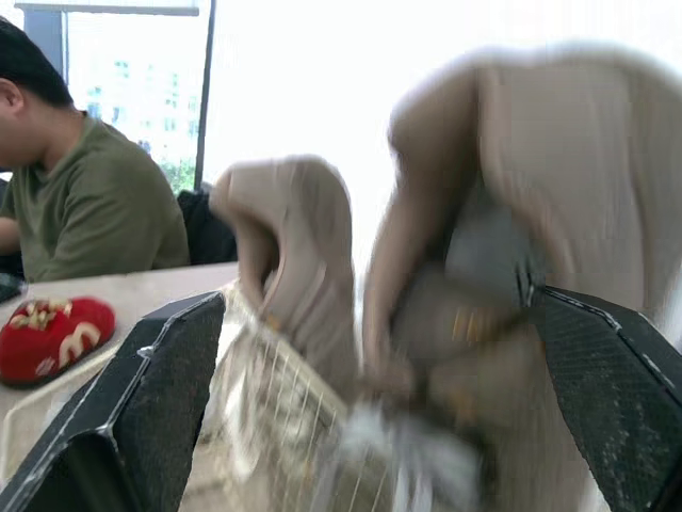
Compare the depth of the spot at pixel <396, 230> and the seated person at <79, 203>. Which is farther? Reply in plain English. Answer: Comparing the spot at pixel <396, 230> with the seated person at <79, 203>, the object at greater depth is the seated person at <79, 203>.
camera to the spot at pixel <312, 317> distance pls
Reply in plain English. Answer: Along the camera's viewing axis, the spot at pixel <312, 317> is 229 mm out.
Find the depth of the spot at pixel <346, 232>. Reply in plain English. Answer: Looking through the camera, the spot at pixel <346, 232> is about 248 mm away.
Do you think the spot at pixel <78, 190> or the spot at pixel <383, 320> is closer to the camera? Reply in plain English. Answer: Checking the spot at pixel <78, 190> against the spot at pixel <383, 320>, the one with less depth is the spot at pixel <383, 320>.
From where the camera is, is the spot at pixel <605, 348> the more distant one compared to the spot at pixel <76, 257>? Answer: no
